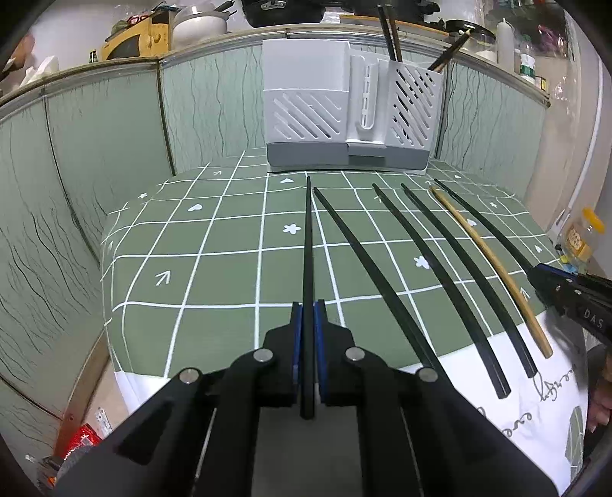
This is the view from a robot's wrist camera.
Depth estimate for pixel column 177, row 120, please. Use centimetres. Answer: 61.8 cm.
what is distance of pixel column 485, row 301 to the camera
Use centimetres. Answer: 13.2 cm.
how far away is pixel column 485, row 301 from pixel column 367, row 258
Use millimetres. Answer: 98 mm.
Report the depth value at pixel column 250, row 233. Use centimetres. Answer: 18.9 cm.
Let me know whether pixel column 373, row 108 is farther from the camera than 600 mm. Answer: No.
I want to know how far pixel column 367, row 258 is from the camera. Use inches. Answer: 6.5 in.
